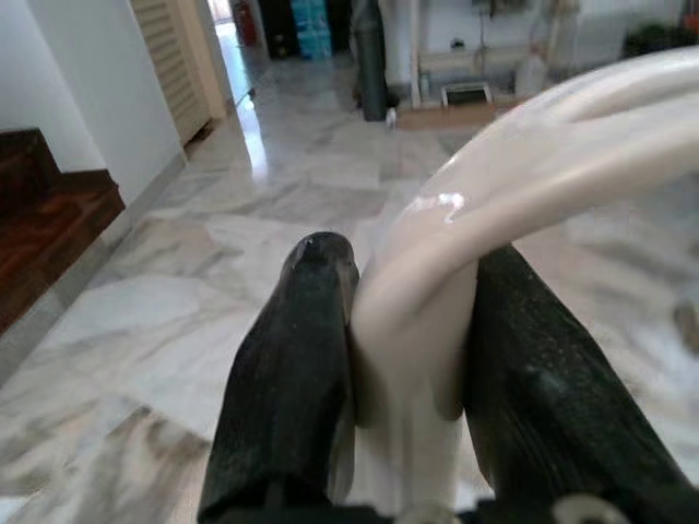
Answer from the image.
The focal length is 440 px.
What's the camera's distance to the surface at [187, 455] (centimeters)?
88.7

What's the camera's distance to the surface at [548, 497] (centimeters)?
7.0

What's the camera's distance to the surface at [386, 296] (centimeters)?
6.1

